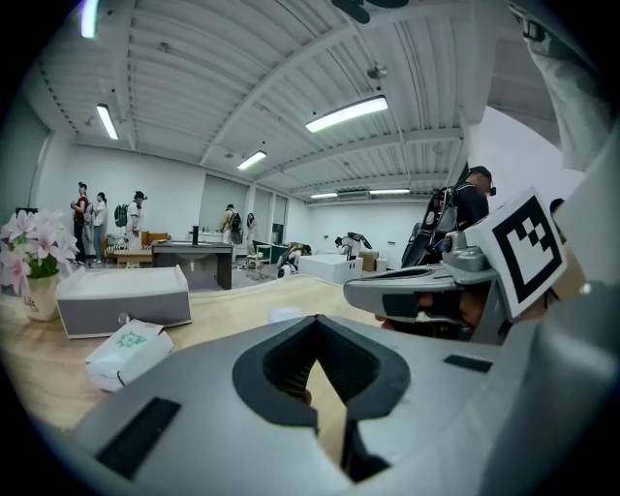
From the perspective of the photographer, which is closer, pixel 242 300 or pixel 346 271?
pixel 242 300

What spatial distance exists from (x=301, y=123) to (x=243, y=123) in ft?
3.482

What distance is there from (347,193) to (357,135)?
2.355 m

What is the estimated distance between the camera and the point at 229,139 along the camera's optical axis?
8.127 feet

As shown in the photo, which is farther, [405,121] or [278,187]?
[278,187]

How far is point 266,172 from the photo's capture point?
4.060 m

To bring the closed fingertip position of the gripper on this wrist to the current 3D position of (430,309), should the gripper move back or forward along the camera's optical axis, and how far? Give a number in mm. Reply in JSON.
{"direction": "back", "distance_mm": 21}

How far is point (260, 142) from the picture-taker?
2.694 metres

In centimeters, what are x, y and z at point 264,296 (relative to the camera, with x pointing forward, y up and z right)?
(39.2, -14.9, -13.8)

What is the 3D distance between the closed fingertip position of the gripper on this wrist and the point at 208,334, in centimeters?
22.9

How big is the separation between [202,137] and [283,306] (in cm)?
385.6

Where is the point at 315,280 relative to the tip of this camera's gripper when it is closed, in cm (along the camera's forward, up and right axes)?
(50.4, -9.9, 0.0)

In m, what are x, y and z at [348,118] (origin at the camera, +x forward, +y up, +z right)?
(1.543, 1.654, 0.455)

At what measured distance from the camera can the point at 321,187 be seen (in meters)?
4.673

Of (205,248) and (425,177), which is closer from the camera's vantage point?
(205,248)

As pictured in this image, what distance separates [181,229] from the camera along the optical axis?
306.5 cm

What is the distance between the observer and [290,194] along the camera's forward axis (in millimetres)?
5029

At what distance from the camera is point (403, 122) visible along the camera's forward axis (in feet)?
5.569

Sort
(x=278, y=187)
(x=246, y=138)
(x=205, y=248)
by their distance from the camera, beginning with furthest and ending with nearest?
(x=278, y=187) > (x=246, y=138) > (x=205, y=248)

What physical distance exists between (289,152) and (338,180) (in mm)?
1929

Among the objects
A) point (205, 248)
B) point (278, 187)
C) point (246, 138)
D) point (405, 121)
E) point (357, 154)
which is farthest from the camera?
point (278, 187)

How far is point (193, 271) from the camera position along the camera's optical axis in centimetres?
137.6

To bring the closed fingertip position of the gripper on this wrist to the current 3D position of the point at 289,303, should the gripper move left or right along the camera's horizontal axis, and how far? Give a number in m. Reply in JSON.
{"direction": "left", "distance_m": 0.073}

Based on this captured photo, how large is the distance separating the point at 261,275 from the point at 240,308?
2.885 metres

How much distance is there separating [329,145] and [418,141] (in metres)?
1.696

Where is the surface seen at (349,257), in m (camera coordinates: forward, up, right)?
(2.600, -0.227, 0.647)

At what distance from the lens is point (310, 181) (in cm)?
469.4
